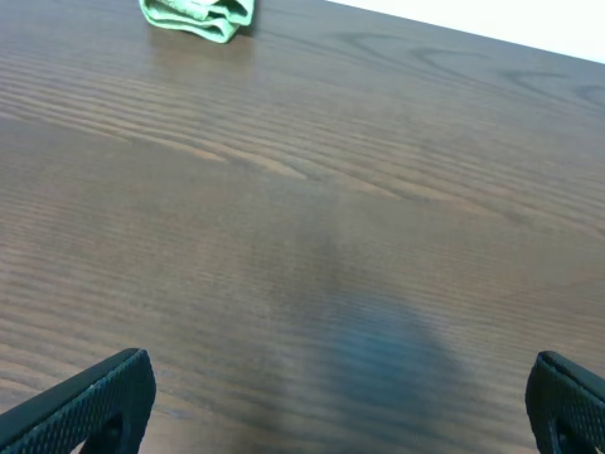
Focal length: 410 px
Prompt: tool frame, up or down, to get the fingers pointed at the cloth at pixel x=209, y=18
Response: You'd move up.

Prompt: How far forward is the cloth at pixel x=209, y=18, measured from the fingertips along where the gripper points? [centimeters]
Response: Approx. 38.9 centimeters.

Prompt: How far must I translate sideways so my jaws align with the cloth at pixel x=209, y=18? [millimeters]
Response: It's 129 millimeters to the left.

